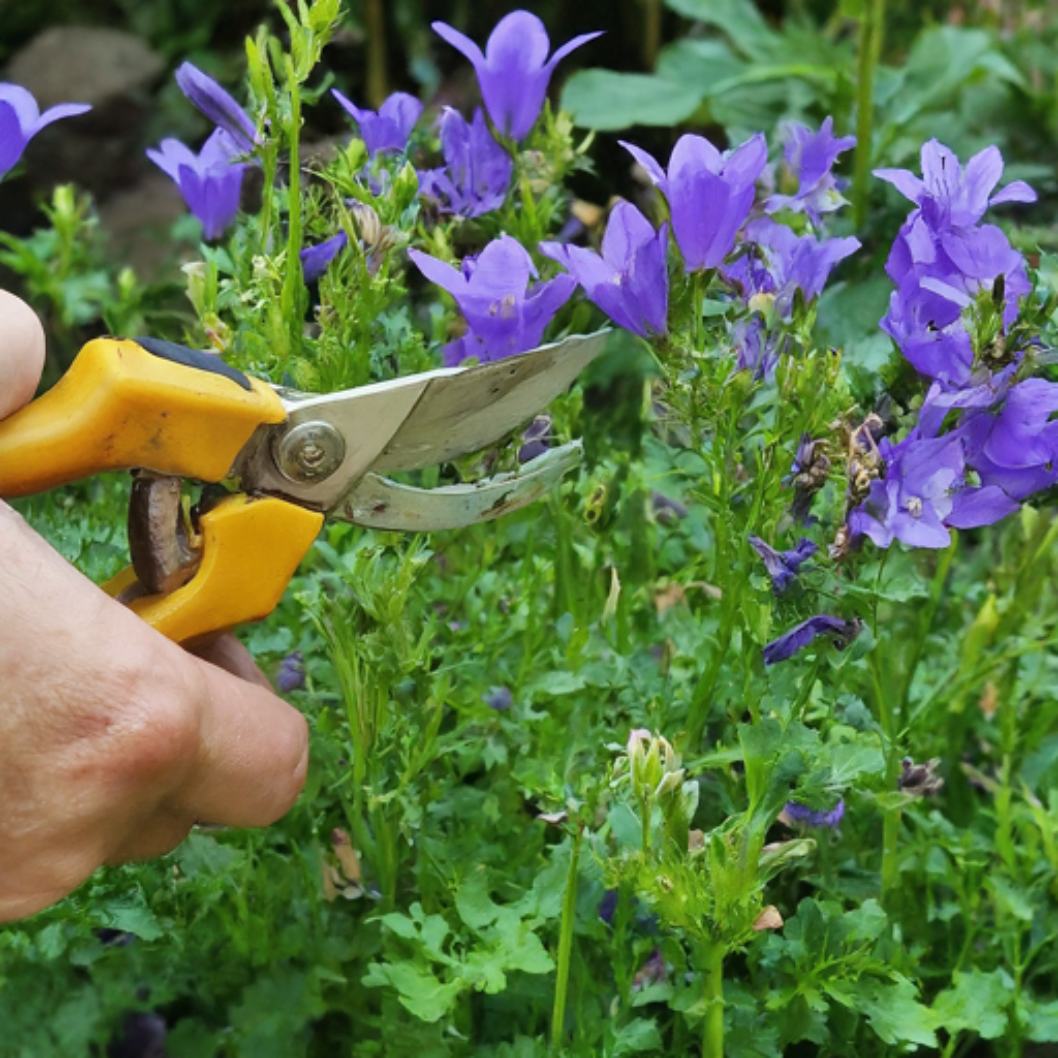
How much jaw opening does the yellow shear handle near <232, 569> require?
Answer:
2.5 cm
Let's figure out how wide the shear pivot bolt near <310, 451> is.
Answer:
1.6 cm
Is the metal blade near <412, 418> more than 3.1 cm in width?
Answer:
no
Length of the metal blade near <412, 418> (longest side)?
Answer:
8.5 cm
